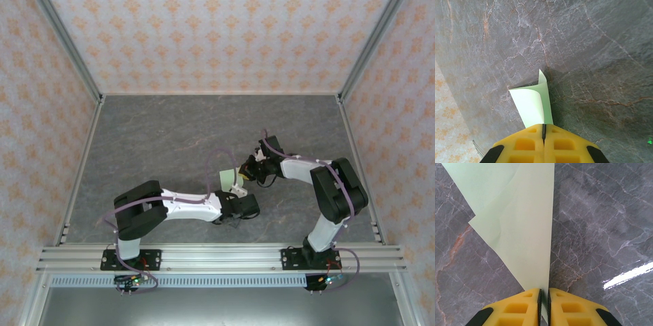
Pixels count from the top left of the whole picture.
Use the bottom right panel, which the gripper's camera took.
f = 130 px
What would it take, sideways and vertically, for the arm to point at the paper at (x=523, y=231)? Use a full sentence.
Depth aside, aligning with the paper at (x=523, y=231) needs a move of 1.5cm to the left and 3.9cm up.

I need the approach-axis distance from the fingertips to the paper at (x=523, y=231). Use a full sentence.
Along the gripper's pointing direction, the paper at (x=523, y=231) lies ahead of the fingertips by 2.0cm.

